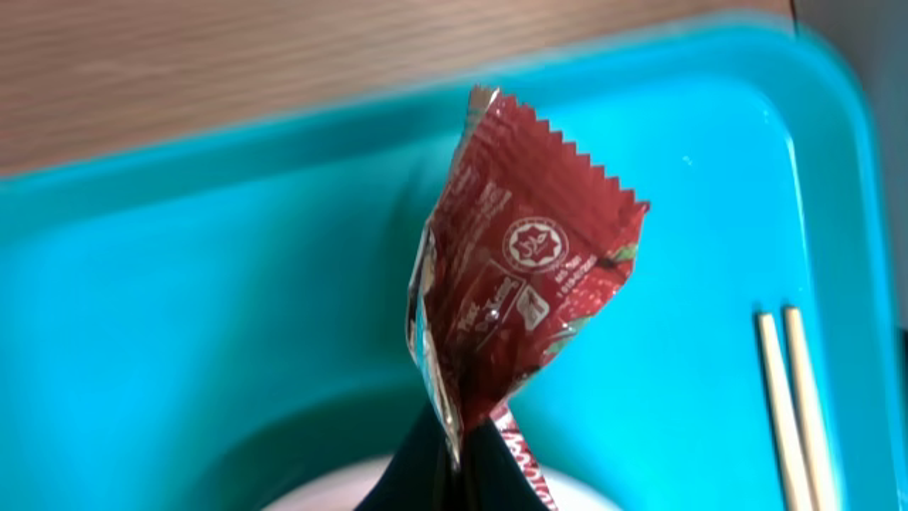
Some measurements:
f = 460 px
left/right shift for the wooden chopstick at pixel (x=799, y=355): right 5.0 inches
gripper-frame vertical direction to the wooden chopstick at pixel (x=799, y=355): down
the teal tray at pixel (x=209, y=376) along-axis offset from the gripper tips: 1.9 inches
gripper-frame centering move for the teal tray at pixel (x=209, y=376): left 3.2 inches, down 1.2 inches
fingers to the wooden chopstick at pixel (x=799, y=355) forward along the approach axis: 2.5 inches
